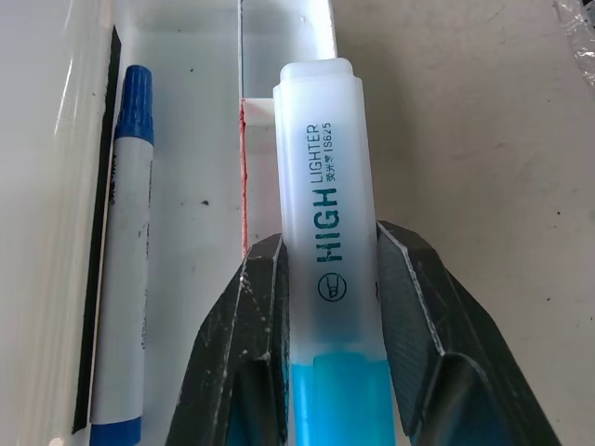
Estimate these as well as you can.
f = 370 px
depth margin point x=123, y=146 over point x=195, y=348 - 51 mm
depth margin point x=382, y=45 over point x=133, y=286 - 47 mm
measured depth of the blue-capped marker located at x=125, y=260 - 107 mm
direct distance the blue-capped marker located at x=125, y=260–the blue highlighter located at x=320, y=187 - 60 mm
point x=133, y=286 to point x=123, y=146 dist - 43 mm
